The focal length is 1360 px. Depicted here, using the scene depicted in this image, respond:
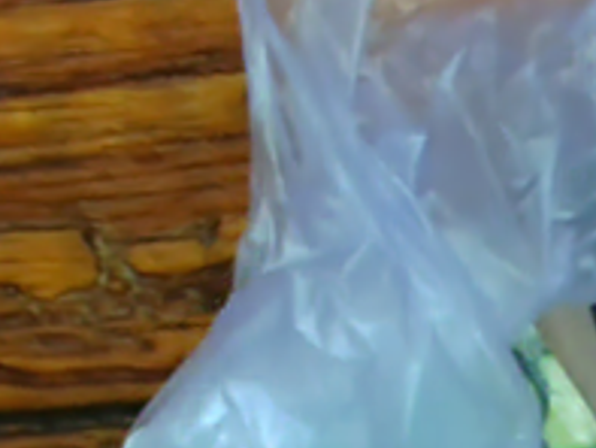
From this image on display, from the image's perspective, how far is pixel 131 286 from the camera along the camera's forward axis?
0.45 metres

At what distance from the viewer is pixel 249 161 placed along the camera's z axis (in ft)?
1.43

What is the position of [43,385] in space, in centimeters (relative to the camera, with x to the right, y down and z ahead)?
(-7.7, 5.1, 45.0)

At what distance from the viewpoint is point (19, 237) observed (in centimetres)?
44.9

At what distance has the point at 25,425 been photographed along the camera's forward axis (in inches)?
17.79

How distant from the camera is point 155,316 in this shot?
0.44 m

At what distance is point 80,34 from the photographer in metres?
0.44

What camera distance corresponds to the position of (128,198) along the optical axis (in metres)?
0.44

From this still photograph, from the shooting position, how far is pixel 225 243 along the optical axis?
0.44 metres

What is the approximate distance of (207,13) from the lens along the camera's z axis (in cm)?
43.7
